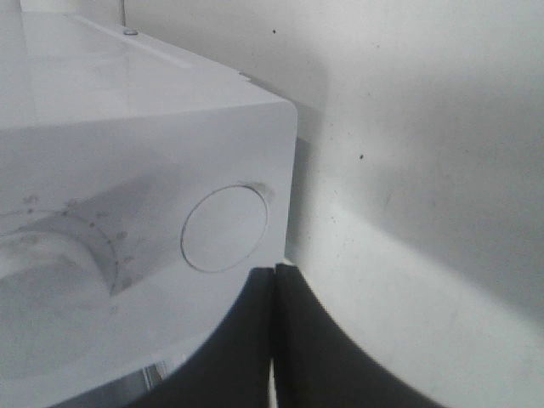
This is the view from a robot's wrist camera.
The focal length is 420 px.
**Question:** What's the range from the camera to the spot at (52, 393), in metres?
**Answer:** 0.140 metres

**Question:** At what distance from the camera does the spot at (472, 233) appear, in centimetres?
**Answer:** 12.3 centimetres

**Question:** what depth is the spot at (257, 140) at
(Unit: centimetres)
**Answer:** 14.4 centimetres

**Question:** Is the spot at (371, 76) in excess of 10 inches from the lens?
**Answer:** no

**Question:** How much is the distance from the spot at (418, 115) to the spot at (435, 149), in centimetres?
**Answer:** 1.2 centimetres

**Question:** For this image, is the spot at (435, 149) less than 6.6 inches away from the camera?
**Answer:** yes

